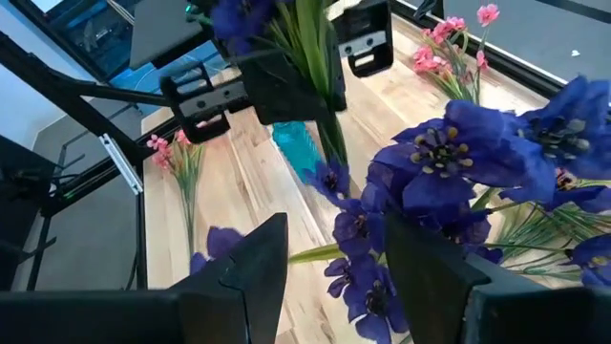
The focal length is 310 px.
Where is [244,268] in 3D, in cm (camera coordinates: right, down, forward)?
(-1.4, 2.1, 6.5)

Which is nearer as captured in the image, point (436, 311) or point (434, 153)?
point (436, 311)

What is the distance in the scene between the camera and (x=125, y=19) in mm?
2726

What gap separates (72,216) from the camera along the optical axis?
228.8cm

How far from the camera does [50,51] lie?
279.9 centimetres

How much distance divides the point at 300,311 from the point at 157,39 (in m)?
1.054

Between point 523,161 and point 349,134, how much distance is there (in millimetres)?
489

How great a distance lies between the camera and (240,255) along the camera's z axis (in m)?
0.071

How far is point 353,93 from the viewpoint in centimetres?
64.5

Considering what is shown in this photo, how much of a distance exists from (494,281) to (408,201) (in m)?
0.045

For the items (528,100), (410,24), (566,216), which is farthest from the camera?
(410,24)

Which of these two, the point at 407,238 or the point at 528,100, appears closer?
the point at 407,238

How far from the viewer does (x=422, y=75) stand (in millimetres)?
602

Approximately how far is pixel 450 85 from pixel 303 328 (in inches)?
18.24

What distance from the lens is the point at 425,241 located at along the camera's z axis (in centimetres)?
7.9

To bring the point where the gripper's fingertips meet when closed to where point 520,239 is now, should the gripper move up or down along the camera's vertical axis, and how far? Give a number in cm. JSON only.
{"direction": "down", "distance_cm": 6.5}

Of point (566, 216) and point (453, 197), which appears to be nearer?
point (453, 197)

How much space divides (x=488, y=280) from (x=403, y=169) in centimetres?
5.2

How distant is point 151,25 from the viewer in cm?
116.9

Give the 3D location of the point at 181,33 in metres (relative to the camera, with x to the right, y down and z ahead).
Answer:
(-0.426, -0.455, 1.013)

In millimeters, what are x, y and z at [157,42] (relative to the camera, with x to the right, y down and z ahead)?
(-527, -442, 1050)

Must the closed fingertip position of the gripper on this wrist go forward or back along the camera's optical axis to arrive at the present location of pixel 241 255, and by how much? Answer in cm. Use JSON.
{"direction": "back", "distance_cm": 3.8}

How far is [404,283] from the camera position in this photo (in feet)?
0.289

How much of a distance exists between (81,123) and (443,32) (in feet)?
2.546

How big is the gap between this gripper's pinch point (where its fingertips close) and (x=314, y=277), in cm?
36.3

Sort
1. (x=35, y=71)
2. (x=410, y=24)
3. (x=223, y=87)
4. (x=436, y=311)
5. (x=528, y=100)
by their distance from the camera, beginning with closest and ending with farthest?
(x=436, y=311), (x=223, y=87), (x=528, y=100), (x=35, y=71), (x=410, y=24)

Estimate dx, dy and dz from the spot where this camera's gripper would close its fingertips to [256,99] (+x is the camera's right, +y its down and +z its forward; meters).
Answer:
(-0.048, -0.067, 0.101)
